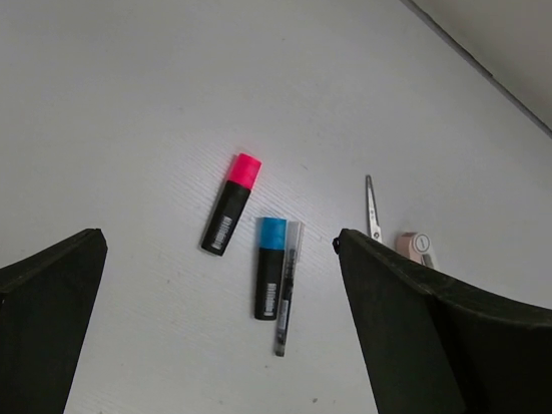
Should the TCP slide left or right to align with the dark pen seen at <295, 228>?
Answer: Right!
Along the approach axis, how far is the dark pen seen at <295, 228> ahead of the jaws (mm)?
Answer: 156 millimetres along the approach axis.
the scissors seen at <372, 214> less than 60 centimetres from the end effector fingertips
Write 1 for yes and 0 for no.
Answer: 1
